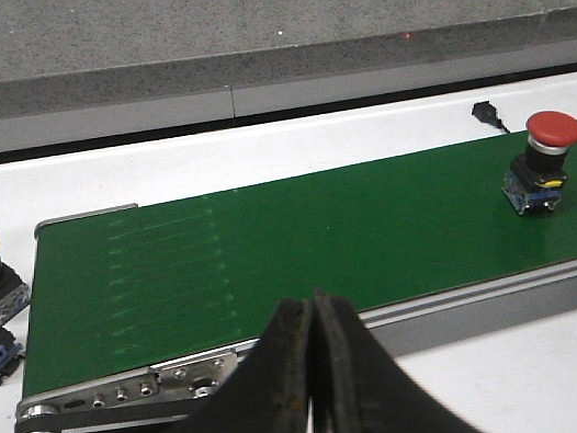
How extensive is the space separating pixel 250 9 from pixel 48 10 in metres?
0.237

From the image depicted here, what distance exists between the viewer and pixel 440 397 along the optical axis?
0.391 m

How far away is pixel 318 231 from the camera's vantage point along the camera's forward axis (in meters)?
0.416

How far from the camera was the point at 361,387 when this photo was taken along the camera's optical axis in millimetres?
80

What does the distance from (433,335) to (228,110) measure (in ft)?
1.161

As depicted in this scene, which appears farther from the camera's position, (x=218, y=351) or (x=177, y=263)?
(x=177, y=263)

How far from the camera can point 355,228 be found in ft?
1.368

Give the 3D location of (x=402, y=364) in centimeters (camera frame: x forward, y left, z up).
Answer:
(41.0, -8.7, -11.3)

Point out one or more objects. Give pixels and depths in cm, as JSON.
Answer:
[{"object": "white table", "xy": [572, 411], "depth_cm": 37.5}]

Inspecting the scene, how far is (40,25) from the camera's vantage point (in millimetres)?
618

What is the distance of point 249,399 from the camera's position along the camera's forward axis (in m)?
0.076

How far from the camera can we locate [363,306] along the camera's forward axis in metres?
0.366

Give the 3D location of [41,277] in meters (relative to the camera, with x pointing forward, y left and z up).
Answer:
(0.398, 0.178, -0.044)

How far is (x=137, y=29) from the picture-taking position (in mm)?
605

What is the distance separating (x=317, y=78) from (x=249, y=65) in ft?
0.265

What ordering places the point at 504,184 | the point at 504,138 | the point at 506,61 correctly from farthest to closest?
the point at 506,61 → the point at 504,138 → the point at 504,184

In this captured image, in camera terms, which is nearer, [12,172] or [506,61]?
[12,172]

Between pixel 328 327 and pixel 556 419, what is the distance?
34.6 centimetres
